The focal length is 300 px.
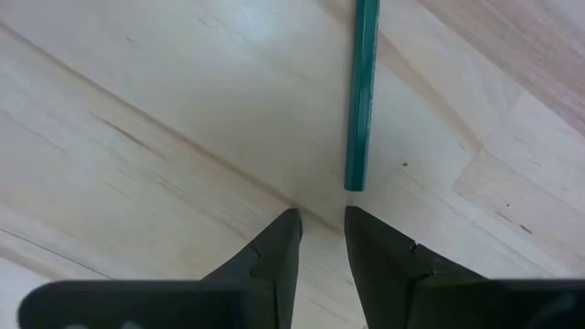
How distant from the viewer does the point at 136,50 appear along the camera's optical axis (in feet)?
0.286

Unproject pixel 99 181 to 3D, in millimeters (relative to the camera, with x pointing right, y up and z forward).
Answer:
(-63, -5, 96)

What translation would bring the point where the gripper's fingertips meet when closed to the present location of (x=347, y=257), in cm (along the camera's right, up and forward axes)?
(1.0, -1.5, 0.0)

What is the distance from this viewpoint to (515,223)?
112 millimetres

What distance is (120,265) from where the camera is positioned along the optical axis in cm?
10.4

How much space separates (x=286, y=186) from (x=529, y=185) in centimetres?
9.0

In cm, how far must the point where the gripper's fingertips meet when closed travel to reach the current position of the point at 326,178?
1.6

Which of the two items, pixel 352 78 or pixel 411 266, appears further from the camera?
pixel 352 78

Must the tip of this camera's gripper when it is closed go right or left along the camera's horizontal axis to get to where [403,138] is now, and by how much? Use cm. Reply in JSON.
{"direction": "right", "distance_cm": 2.7}

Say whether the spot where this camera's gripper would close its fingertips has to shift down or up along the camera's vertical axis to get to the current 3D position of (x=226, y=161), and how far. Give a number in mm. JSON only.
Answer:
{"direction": "up", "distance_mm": 20}

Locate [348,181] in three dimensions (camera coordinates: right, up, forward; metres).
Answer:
(0.019, -0.005, 0.101)

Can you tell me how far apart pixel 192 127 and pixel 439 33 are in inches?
3.27

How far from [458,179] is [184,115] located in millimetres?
96

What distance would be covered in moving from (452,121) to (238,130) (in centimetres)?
7.2

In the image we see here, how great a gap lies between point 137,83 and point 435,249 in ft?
0.387

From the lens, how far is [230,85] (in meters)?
0.092

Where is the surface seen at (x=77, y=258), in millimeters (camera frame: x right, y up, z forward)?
(-75, -32, 102)

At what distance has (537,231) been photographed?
0.372 feet

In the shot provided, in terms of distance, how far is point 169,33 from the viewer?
0.285 feet

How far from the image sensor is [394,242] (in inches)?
2.97

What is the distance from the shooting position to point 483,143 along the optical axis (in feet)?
0.337

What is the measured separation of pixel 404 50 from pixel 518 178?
0.064 meters

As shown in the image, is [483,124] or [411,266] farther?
[483,124]

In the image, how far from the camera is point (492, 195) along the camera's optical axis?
0.354 feet
